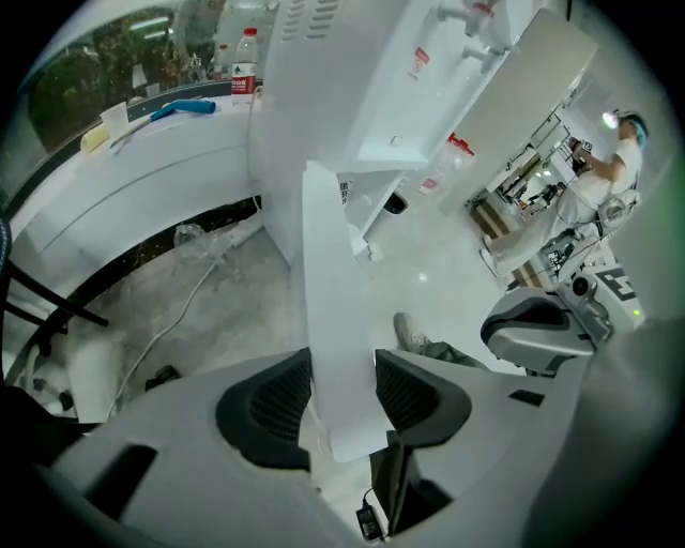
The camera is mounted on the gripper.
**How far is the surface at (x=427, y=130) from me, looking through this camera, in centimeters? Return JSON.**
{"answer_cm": 23.8}

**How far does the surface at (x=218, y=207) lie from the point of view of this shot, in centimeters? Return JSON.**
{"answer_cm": 44.3}

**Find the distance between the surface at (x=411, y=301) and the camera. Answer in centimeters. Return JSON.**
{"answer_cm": 64.4}

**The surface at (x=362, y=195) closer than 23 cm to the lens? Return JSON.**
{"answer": false}

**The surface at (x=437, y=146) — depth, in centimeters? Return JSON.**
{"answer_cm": 27.6}

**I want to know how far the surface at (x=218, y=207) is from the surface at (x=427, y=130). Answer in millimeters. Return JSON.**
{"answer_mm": 620}

